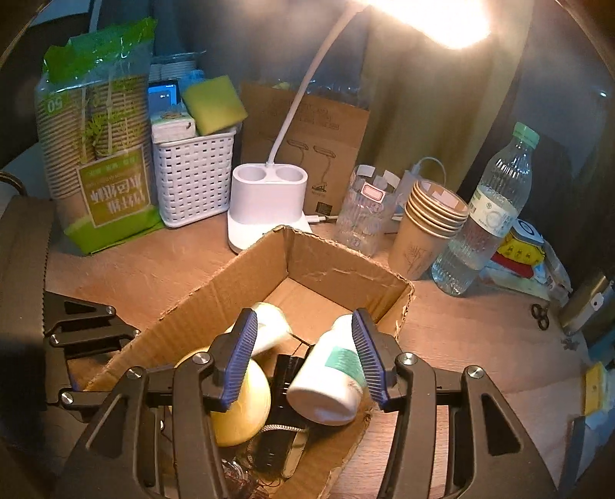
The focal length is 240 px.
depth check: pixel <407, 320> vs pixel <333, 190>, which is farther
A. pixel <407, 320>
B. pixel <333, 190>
B. pixel <333, 190>

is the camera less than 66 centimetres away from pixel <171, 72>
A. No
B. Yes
B. Yes

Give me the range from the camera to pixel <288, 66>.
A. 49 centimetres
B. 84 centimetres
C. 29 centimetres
C. 29 centimetres

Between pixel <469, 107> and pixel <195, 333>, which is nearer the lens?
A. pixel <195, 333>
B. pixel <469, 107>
A. pixel <195, 333>

